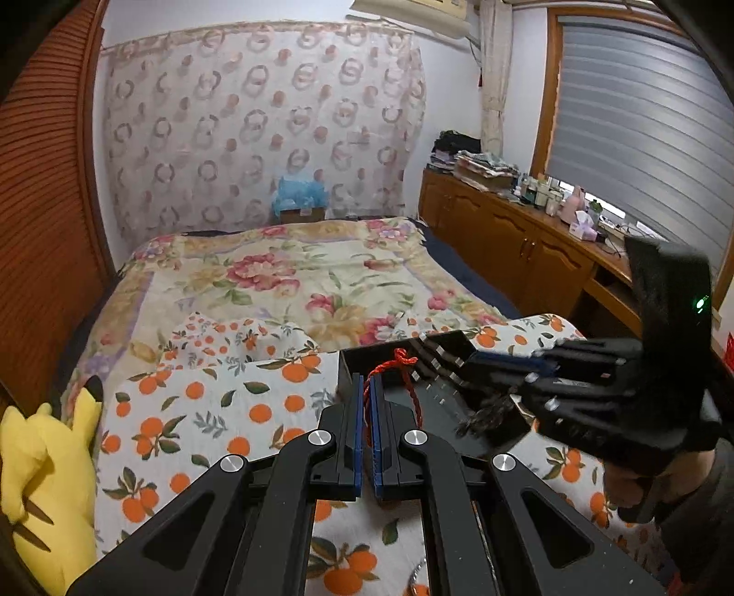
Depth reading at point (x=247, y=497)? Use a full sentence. The depth of point (x=247, y=497) is 5.9 cm.
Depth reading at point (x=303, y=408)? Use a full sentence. The depth of point (x=303, y=408) is 25.2 cm.
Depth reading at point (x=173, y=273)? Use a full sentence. The depth of point (x=173, y=273) is 89.6 cm.
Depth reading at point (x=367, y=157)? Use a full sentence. The depth of point (x=367, y=157) is 182.4 cm.
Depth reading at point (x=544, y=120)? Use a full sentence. The depth of point (x=544, y=120) is 128.4 cm.
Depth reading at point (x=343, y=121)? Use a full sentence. The depth of point (x=343, y=121) is 162.3 cm.
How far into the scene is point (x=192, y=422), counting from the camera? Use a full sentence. In this image, the depth of point (x=192, y=422) is roughly 21.7 cm.
